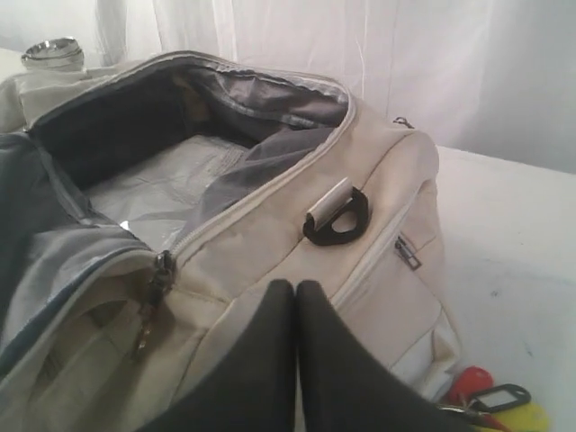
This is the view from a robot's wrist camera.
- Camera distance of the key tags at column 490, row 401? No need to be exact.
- Somewhere near 33 cm.
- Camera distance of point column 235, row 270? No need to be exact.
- Somewhere near 24 cm.
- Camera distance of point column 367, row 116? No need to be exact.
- Somewhere near 34 cm.
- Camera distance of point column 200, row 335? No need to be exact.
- Somewhere near 21 cm.
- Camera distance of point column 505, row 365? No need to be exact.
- Somewhere near 37 cm.
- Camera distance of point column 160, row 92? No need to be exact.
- Somewhere near 45 cm.
